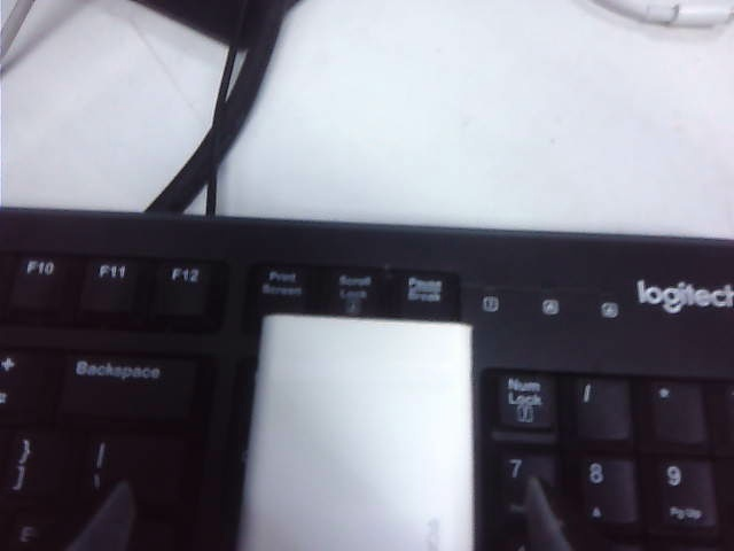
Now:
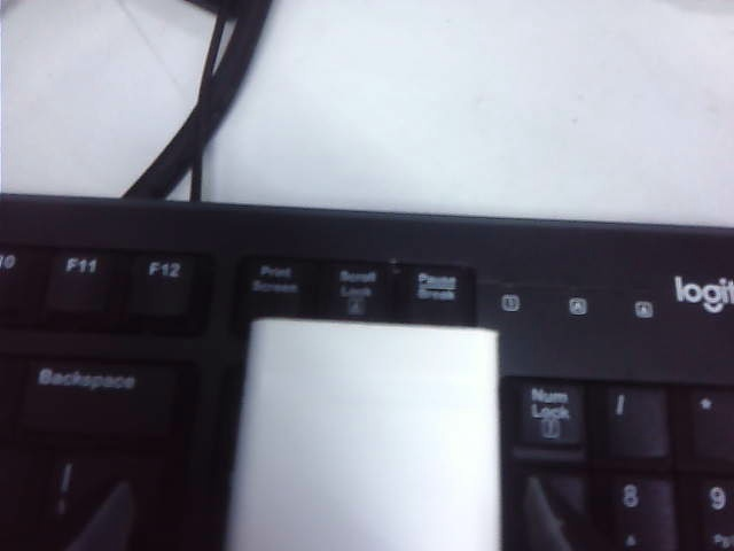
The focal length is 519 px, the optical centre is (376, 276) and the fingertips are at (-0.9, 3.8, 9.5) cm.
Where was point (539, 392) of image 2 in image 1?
[515, 381]
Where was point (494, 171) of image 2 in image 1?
[480, 187]
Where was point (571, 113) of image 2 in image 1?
[550, 135]
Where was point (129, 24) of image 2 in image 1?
[148, 54]
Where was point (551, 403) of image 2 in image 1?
[525, 391]
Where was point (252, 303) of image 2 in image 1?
[262, 304]
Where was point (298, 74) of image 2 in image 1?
[304, 97]
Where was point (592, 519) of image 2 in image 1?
[562, 493]
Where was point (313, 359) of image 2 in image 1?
[315, 348]
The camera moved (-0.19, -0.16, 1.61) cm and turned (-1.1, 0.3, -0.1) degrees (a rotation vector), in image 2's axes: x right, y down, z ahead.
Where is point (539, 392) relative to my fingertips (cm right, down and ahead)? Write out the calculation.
Same point in image 1: (515, 381)
Lens distortion: small
With the camera's turn undone = (515, 381) rotated by (1.1, -0.3, 0.1) degrees = (511, 371)
Shift in x = 511 - 539 = -28 px
Pixels from centre = 511 - 376 = 135 px
Depth = (focal length * move right - pixels from centre * move ahead) / shift = (519 * (-0.19) - 135 * 1.61) / (-28) = (-98.61 - 217.35) / (-28) = -315.96 / (-28) = 11.3 cm
Right of the camera = (x - centre x) * depth / focal length = (539 - 376) * 11.3 / 519 = 3.5 cm
Down from the camera = (y - centre y) * depth / focal length = (392 - 276) * 11.3 / 519 = 2.5 cm
From the fingertips = (right, down, depth) - fingertips = (3.5, 2.5, 11.3) - (-0.9, 3.8, 9.5) = (4.4, -1.3, 1.8) cm
If I closed now, would that point be between the fingertips? no
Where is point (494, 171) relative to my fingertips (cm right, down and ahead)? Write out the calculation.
Same point in image 1: (480, 187)
Lens distortion: small
With the camera's turn undone = (480, 187) rotated by (1.1, -0.3, 0.1) degrees = (478, 177)
Shift in x = 478 - 494 = -16 px
Pixels from centre = 478 - 376 = 102 px
Depth = (focal length * move right - pixels from centre * move ahead) / shift = (519 * (-0.19) - 102 * 1.61) / (-16) = (-98.61 - 164.22) / (-16) = -262.83 / (-16) = 16.4 cm
Right of the camera = (x - centre x) * depth / focal length = (494 - 376) * 16.4 / 519 = 3.7 cm
Down from the camera = (y - centre y) * depth / focal length = (171 - 276) * 16.4 / 519 = -3.3 cm
From the fingertips = (right, down, depth) - fingertips = (3.7, -3.3, 16.4) - (-0.9, 3.8, 9.5) = (4.6, -7.1, 6.9) cm
If I closed now, would that point be between the fingertips? no
